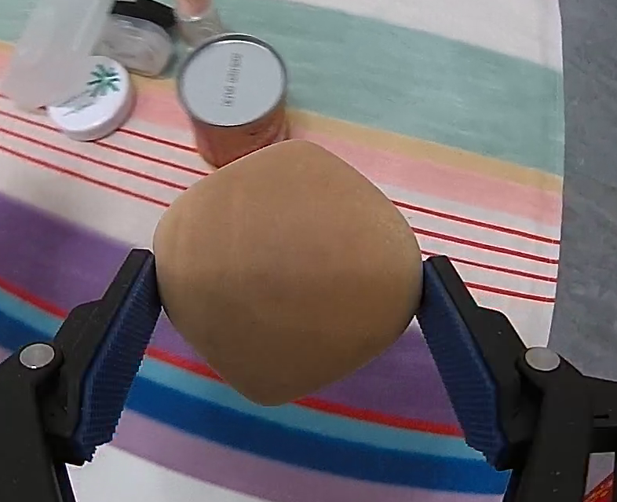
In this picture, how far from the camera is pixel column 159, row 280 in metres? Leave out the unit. 0.116
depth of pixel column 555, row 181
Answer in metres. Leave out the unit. 0.277
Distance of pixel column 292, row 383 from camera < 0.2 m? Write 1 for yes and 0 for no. 1
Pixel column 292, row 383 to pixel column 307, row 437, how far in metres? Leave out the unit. 0.142
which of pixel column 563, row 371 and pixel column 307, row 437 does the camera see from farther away pixel column 307, row 437
